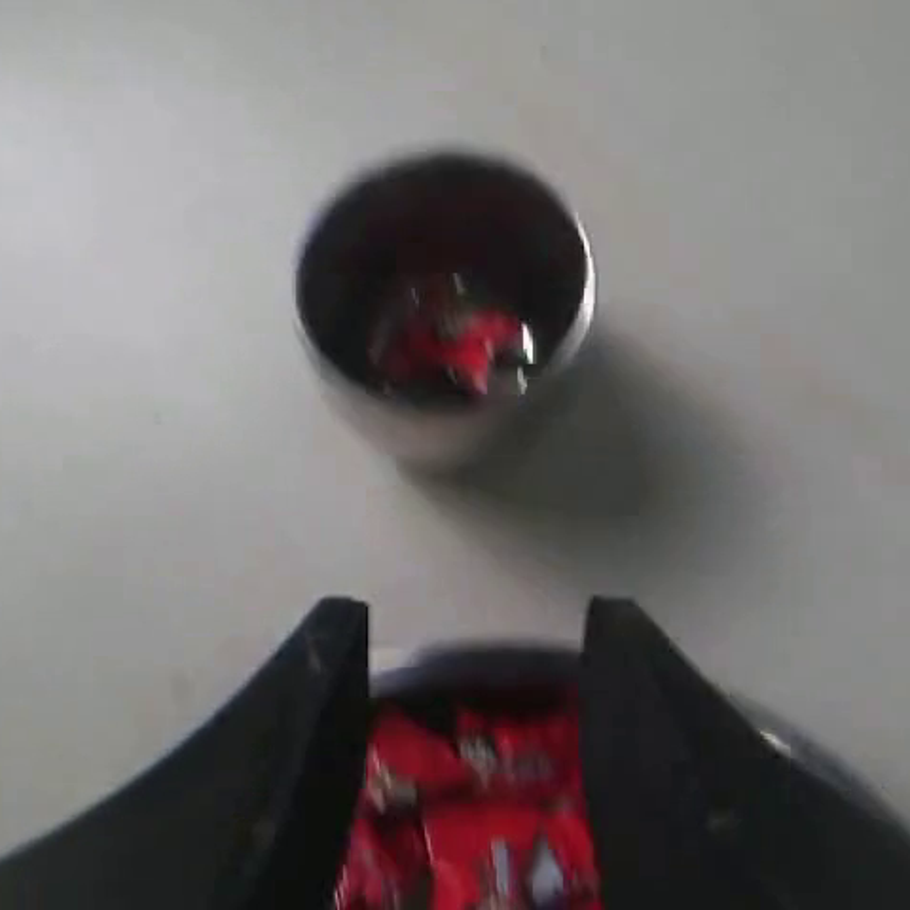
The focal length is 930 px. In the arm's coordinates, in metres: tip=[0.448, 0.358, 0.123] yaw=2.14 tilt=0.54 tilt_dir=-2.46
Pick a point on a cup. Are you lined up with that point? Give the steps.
Cup: pixel (455, 217)
Where the gripper would land: (506, 625)
Offset right in the picture ≈ -0.011 m
Offset up in the picture ≈ 0.097 m
Picture right, in the arm's axes = (cos(yaw), sin(yaw)) = (cos(2.14), sin(2.14)) = (-0.539, 0.842)
Picture up, in the arm's axes = (-sin(yaw), cos(yaw)) = (-0.842, -0.539)
Move = offset right × picture right + offset up × picture up = -0.011 × (-0.539, 0.842) + 0.097 × (-0.842, -0.539) = (-0.076, -0.062) m
New position = tip + move = (0.448, 0.358) + (-0.076, -0.062) = (0.372, 0.296) m
Distance to move = √((-0.076)² + (-0.062)²) = 0.098 m
Lined up (within 0.02 m)? 0.098 ≥ 0.02, so no
